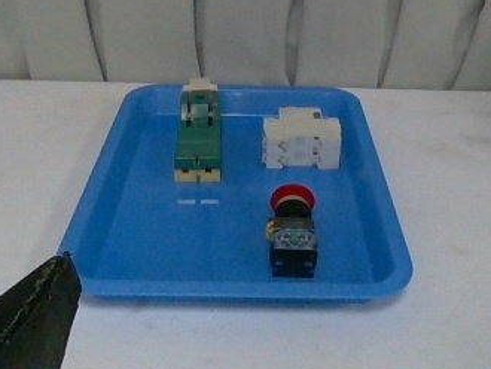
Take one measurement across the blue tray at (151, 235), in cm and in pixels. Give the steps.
Real span: about 25.9 cm
Edge pixels: (83, 190), (388, 195)
Apparent span = sqrt((388 - 83)^2 + (195 - 190)^2) = 305 px
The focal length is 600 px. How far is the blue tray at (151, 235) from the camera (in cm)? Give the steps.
Distance from the camera = focal length * real span / apparent span = 600 * 25.9 / 305 = 51.0 cm
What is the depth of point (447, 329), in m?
0.42
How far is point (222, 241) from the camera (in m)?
0.50
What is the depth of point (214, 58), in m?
0.72
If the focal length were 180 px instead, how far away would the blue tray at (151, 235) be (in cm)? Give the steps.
Distance from the camera = focal length * real span / apparent span = 180 * 25.9 / 305 = 15.3 cm
